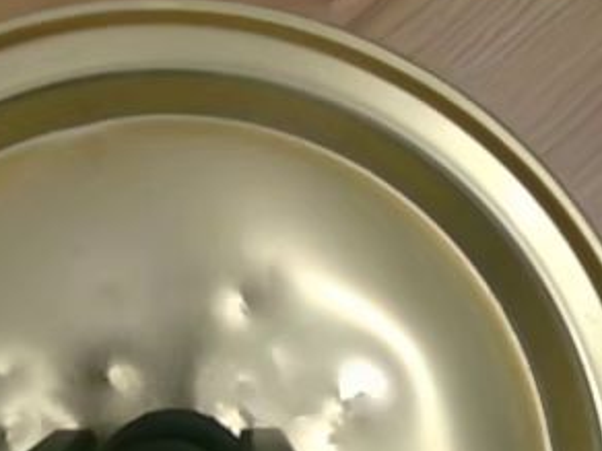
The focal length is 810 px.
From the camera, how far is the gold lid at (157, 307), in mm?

139

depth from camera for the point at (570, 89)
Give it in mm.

305

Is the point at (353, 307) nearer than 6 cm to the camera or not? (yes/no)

no

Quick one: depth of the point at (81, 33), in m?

0.136

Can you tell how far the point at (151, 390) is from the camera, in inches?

5.4

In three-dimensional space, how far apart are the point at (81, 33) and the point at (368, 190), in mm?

57

